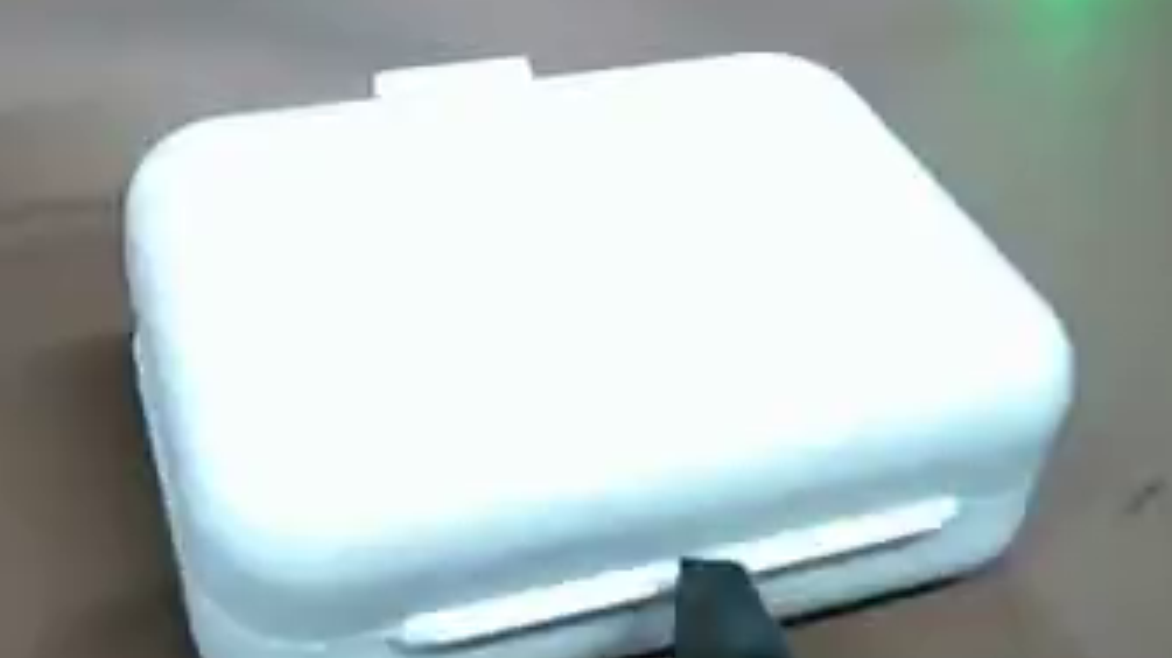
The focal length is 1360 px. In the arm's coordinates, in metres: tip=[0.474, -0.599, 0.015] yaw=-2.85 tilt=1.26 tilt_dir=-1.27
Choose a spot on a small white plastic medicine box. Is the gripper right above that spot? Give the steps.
Small white plastic medicine box: at (502, 341)
Spot straight below the gripper: (315, 582)
Error right in the picture ≈ 0.022 m
Error up in the picture ≈ 0.010 m
Picture right, in the arm's axes = (cos(yaw), sin(yaw)) = (cos(-2.85), sin(-2.85)) = (-0.958, -0.287)
Picture up, in the arm's axes = (-sin(yaw), cos(yaw)) = (0.287, -0.958)
Move = error right × picture right + error up × picture up = 0.022 × (-0.958, -0.287) + 0.010 × (0.287, -0.958) = (-0.018, -0.016) m
Goal = tip + move = (0.474, -0.599) + (-0.018, -0.016) = (0.456, -0.615) m
Length of the move = √((-0.018)² + (-0.016)²) = 0.024 m
Lined up (within 0.02 m)? 0.024 ≥ 0.02, so no
